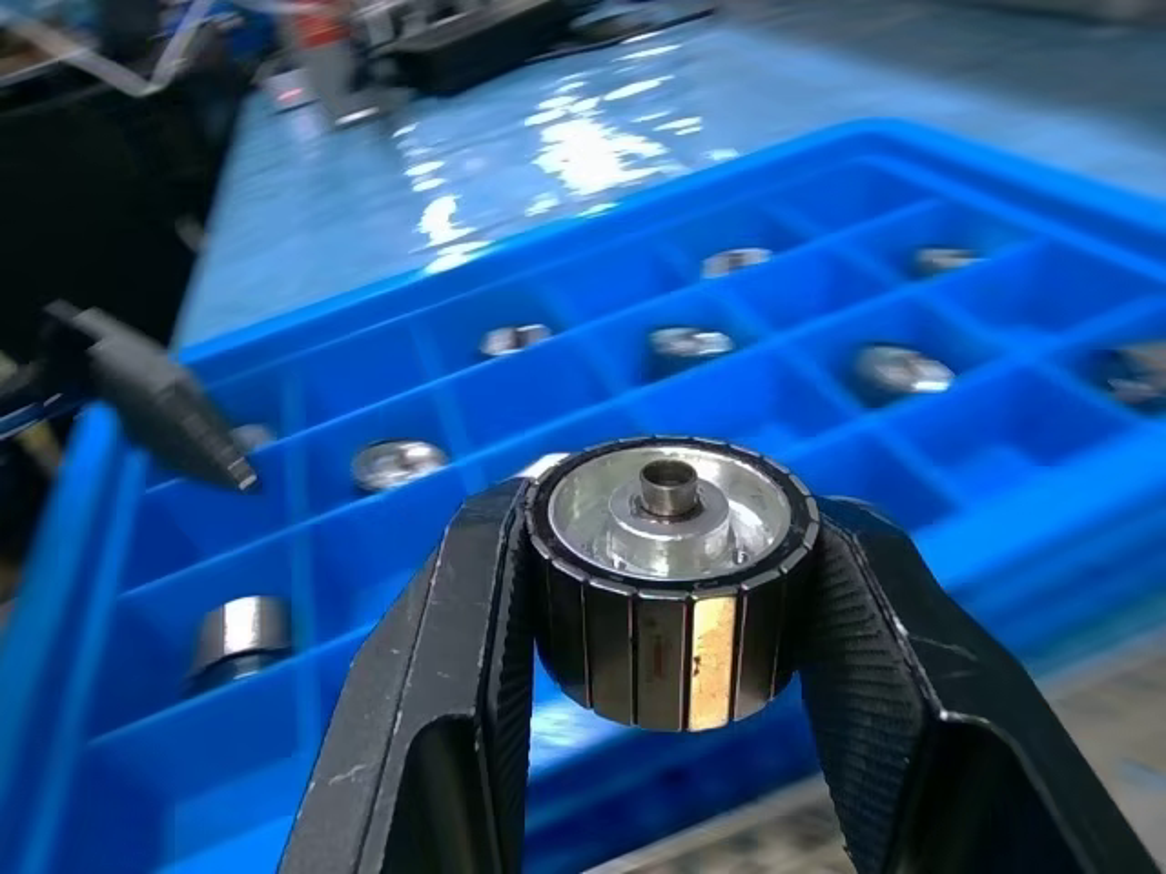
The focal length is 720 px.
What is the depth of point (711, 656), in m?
0.076
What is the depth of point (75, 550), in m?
0.206
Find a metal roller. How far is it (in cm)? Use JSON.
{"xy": [675, 545], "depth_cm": 7.8}
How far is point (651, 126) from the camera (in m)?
0.565
